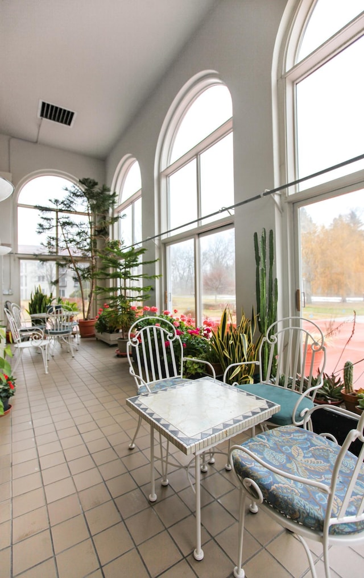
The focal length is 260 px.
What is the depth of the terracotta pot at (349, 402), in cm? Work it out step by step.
Edges: (353, 391), (353, 412)
Actual size ~ 14.1 cm
Size in the image = 412 - 391 = 21 px
Distance from the camera = focal length * actual size / size in the image = 260 * 14.1 / 21 = 174.6 cm
